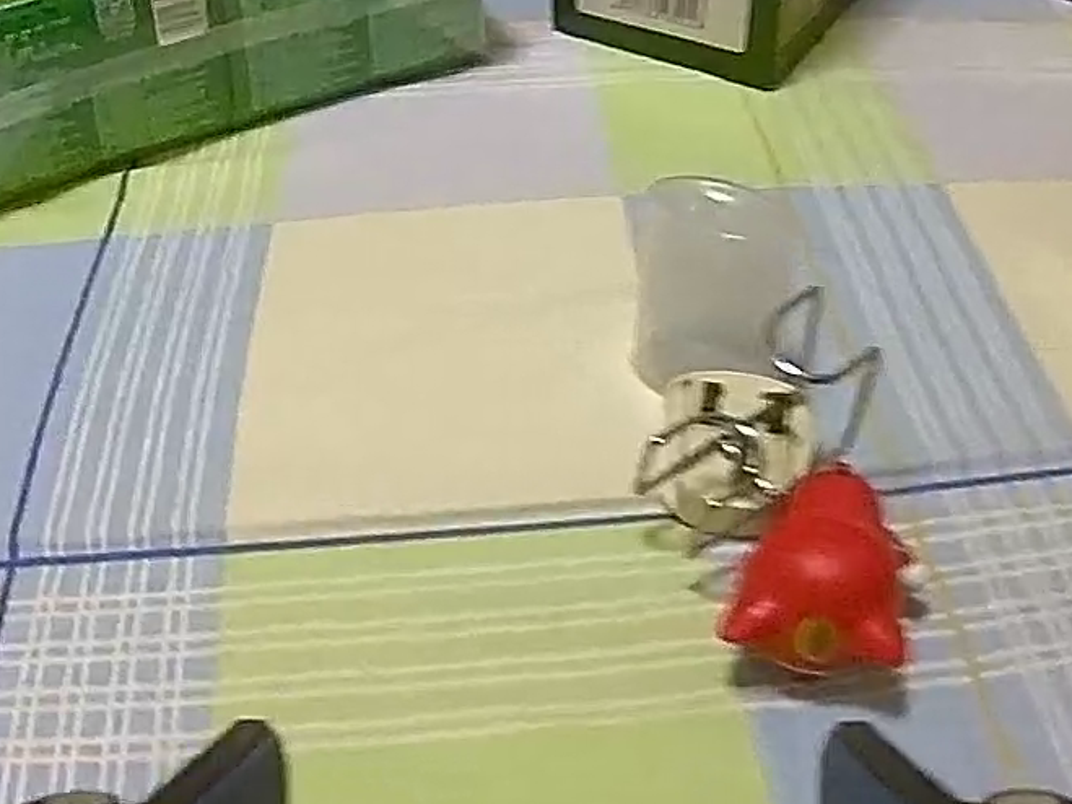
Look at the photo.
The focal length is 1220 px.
The width across the frosted plastic cup works out to 6 cm.
